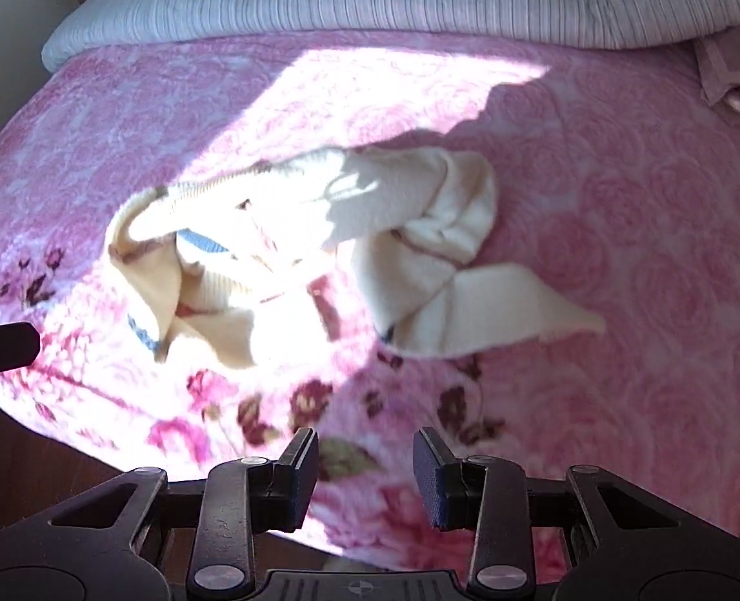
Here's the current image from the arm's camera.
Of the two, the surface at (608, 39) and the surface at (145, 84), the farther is the surface at (145, 84).
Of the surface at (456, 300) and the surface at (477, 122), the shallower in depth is the surface at (456, 300).
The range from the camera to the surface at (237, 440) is 448 millimeters.
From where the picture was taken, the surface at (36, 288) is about 592 millimeters away.
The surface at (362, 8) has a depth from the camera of 793 millimeters.
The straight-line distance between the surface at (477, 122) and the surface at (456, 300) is 316 millimeters.
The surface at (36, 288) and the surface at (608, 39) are 1041 millimeters apart.
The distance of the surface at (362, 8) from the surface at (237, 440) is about 795 millimeters.
